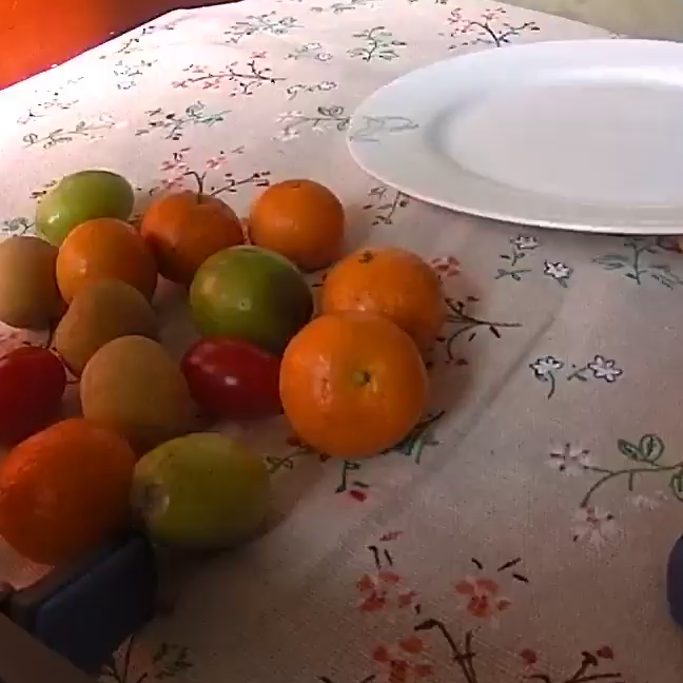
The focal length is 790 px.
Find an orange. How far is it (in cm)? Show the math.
Pixel: (354, 376)
Edges: (279, 385), (427, 385)
Size in pixels = 427 - 279 = 148 px
Real size: about 3.2 cm
Distance = focal length * real size / size in pixels = 790 * 3.2 / 148 = 17.1 cm
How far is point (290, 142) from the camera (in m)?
0.307
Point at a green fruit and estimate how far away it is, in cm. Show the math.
Pixel: (201, 491)
Edges: (132, 492), (268, 492)
Size in pixels = 268 - 132 = 136 px
Real size: about 2.7 cm
Distance = focal length * real size / size in pixels = 790 * 2.7 / 136 = 15.7 cm
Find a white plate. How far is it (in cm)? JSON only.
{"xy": [588, 172], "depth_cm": 24.6}
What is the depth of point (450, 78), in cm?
31.6
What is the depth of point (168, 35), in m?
0.420
